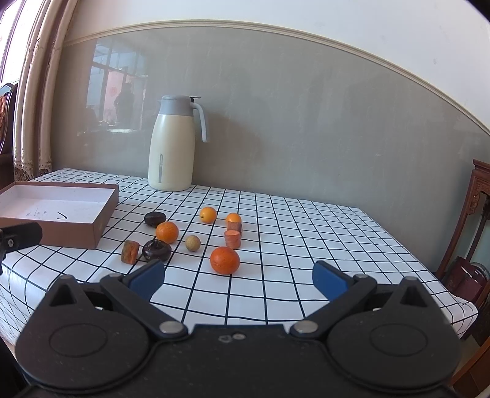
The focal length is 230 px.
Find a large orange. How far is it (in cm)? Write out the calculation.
Pixel: (225, 260)
Edges: (210, 260), (239, 260)
Apparent size = 239 − 210 = 29 px
Real size ≈ 4.1 cm
Depth = focal length × real size ÷ apparent size = 230 × 4.1 ÷ 29 = 32.5 cm
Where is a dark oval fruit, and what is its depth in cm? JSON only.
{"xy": [153, 219], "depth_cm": 40.9}
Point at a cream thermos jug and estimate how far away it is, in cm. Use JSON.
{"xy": [171, 163], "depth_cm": 59.4}
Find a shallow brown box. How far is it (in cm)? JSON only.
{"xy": [72, 213], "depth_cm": 39.3}
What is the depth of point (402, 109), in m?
0.630
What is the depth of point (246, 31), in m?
0.580
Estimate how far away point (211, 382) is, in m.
0.038
